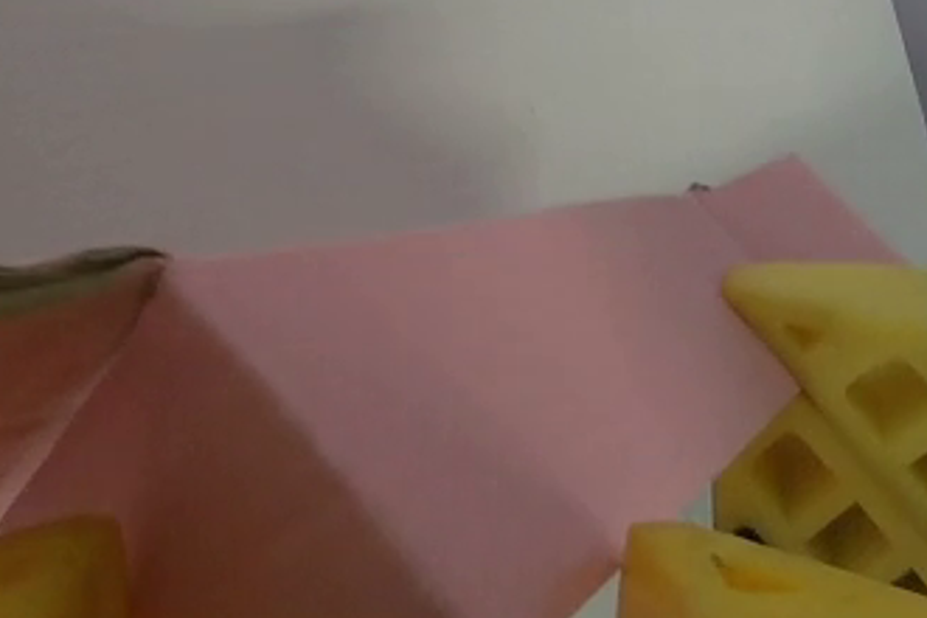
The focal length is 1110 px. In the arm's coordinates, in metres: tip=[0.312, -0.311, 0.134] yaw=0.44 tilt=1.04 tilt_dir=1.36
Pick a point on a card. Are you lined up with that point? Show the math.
Card: at (389, 417)
Where the gripper would land if lowered vertically: (376, 571)
Gap right in the picture ≈ -0.001 m
Gap up in the picture ≈ 0.013 m
Picture right, in the arm's axes = (cos(yaw), sin(yaw)) = (cos(0.44), sin(0.44)) = (0.905, 0.426)
Picture up, in the arm's axes = (-sin(yaw), cos(yaw)) = (-0.426, 0.905)
Move = gap right × picture right + gap up × picture up = -0.001 × (0.905, 0.426) + 0.013 × (-0.426, 0.905) = (-0.006, 0.011) m
Goal = tip + move = (0.312, -0.311) + (-0.006, 0.011) = (0.306, -0.300) m
Distance to move = √((-0.006)² + 0.011²) = 0.013 m
Lined up (within 0.02 m)? 0.013 < 0.02, so yes
